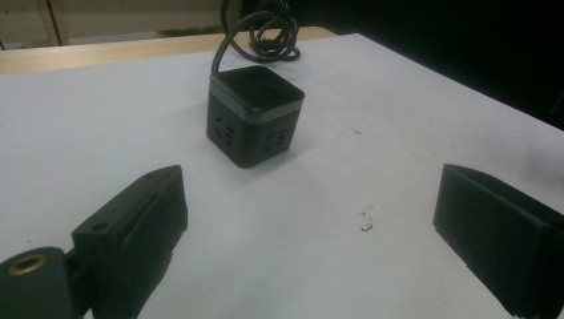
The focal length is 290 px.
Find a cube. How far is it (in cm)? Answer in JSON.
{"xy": [256, 116], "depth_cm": 20.4}
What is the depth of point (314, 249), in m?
0.195
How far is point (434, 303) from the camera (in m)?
0.184
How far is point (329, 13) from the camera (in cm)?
98.0
